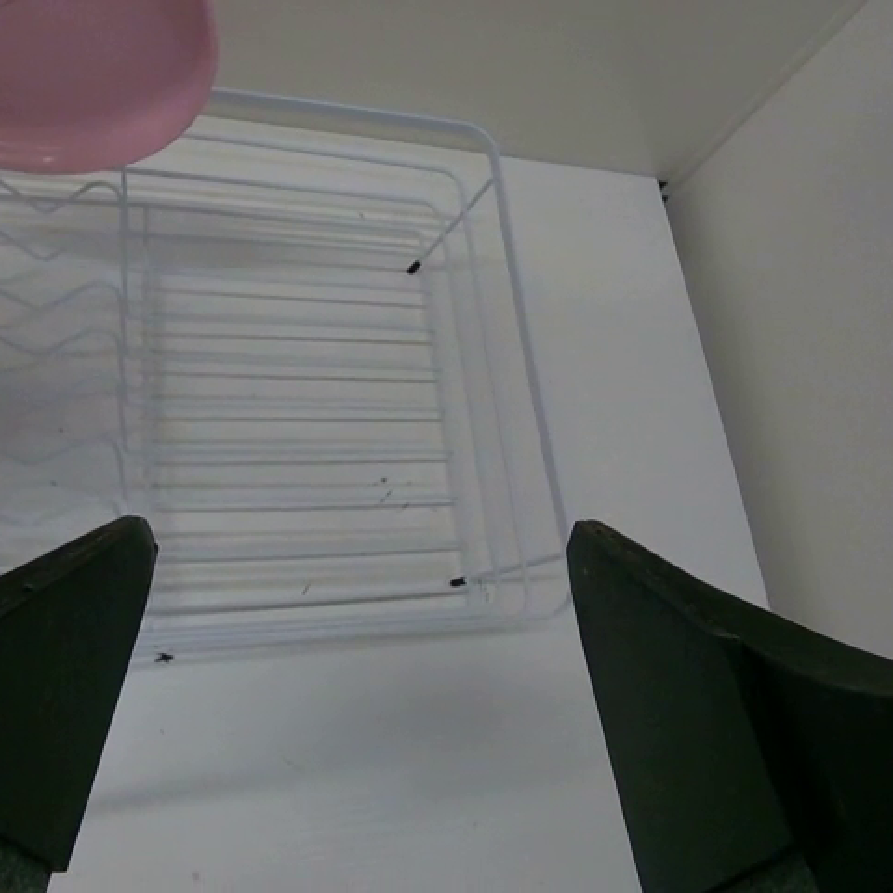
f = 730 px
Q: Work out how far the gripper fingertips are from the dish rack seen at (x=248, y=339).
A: 362 millimeters.
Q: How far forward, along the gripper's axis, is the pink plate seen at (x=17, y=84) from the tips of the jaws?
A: 244 millimeters.
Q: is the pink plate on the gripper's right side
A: No.
